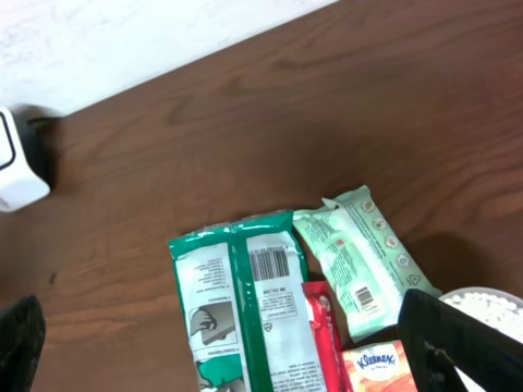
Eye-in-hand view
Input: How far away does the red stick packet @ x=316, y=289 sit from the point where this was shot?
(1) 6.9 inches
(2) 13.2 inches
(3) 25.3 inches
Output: 2
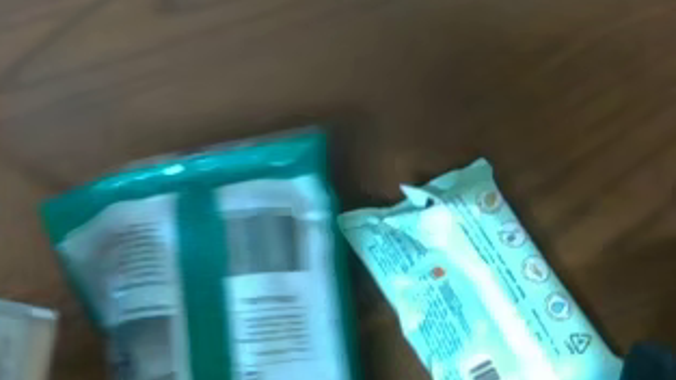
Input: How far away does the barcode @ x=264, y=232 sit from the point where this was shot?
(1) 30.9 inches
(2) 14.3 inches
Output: 2
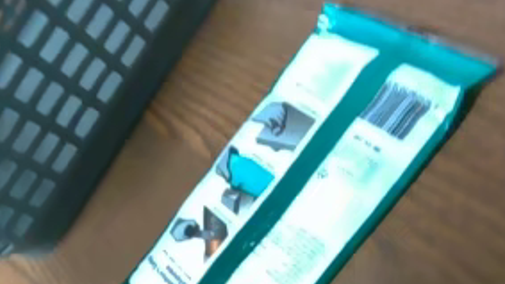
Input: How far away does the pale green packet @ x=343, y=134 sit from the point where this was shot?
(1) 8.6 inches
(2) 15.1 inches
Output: 2
